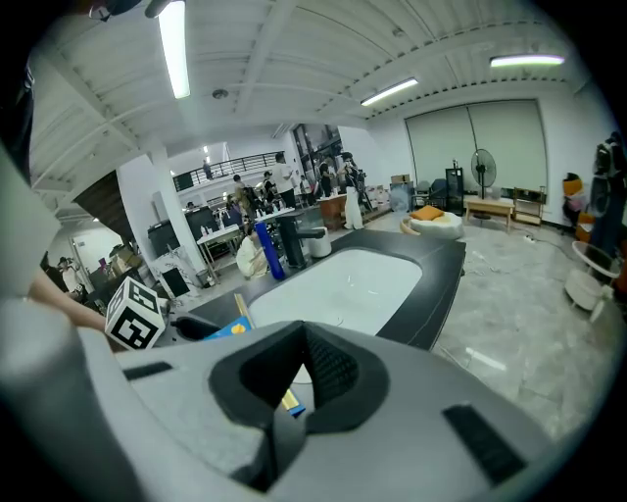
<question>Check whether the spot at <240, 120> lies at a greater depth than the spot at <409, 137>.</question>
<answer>Nope.</answer>
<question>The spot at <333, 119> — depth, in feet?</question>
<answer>9.9</answer>
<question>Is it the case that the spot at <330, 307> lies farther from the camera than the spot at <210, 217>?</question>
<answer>Nope.</answer>
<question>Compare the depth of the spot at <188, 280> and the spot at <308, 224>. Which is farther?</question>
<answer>spot at <308, 224></answer>
